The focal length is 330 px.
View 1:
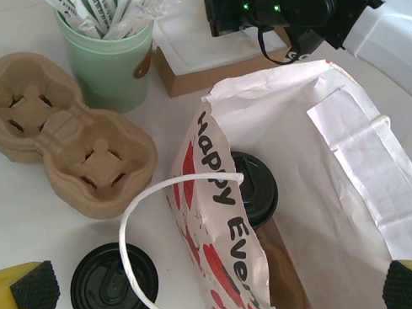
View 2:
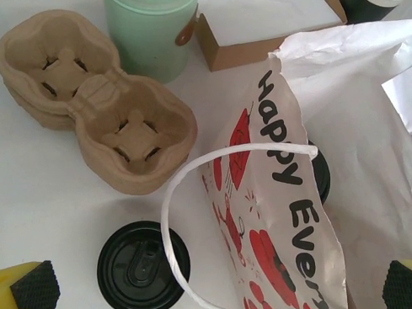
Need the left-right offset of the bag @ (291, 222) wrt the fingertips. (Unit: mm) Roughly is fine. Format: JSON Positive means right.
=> {"right_mm": 40}
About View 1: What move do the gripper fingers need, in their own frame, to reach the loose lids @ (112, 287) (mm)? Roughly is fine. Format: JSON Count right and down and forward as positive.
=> {"right_mm": -112, "down_mm": 214, "forward_mm": 191}
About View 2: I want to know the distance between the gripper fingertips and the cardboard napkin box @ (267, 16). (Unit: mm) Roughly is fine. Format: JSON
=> {"result_mm": 445}
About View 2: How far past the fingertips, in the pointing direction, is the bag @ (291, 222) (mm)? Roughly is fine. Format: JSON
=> {"result_mm": 75}
